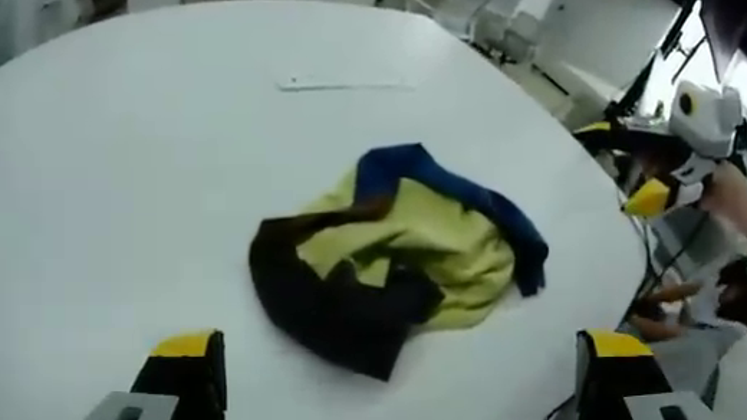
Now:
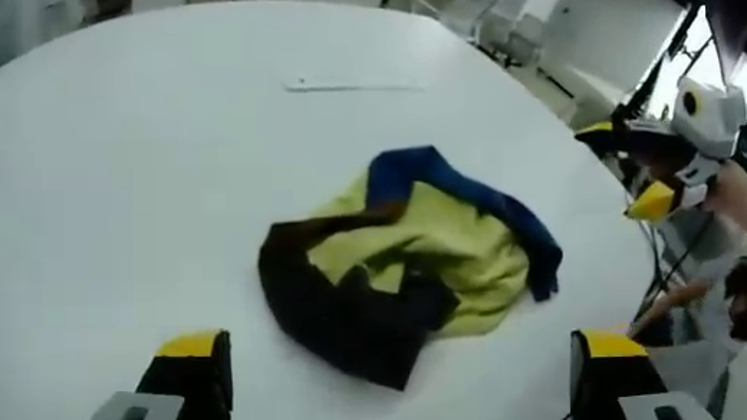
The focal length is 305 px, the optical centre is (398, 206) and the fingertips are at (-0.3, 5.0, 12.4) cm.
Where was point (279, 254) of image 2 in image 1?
[269, 249]
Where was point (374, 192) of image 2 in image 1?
[362, 188]
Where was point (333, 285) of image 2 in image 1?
[321, 279]
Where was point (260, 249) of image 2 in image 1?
[251, 245]
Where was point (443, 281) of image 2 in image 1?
[427, 275]
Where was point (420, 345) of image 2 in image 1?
[404, 338]
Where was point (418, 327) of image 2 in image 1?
[403, 320]
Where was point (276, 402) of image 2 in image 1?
[268, 395]
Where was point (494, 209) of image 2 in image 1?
[480, 205]
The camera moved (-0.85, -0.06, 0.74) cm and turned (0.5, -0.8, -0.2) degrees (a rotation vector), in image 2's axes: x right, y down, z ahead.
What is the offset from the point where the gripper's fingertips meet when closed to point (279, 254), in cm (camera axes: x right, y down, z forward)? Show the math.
In image 1: (269, 249)
Lens distortion: small
Without the rotation = (269, 249) rotated by (-0.5, 0.8, 0.2) degrees = (274, 251)
Parallax in x = 274 − 279 = -5 px, too small to triangulate
Depth ≈ 24.1 cm
Right of the camera ≈ -10.1 cm
Down from the camera ≈ 4.1 cm
From the fingertips = (right, down, depth) − fingertips = (-10.1, 4.1, 24.1) − (-0.3, 5.0, 12.4) = (-9.8, -0.9, 11.7) cm
Between the fingers? no
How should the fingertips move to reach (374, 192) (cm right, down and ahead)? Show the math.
In image 1: (362, 188)
Lens distortion: small
Without the rotation = (362, 188) rotated by (-0.5, 0.8, 0.2) degrees = (366, 191)
Parallax in x = 366 − 374 = -8 px, too small to triangulate
Depth ≈ 31.7 cm
Right of the camera = (x − centre x) × depth / focal length = (374 − 398) × 31.7 / 305 = -2.5 cm
Down from the camera = (y − centre y) × depth / focal length = (192 − 206) × 31.7 / 305 = -1.5 cm
From the fingertips = (right, down, depth) − fingertips = (-2.5, -1.5, 31.7) − (-0.3, 5.0, 12.4) = (-2.2, -6.5, 19.3) cm
Between the fingers? no
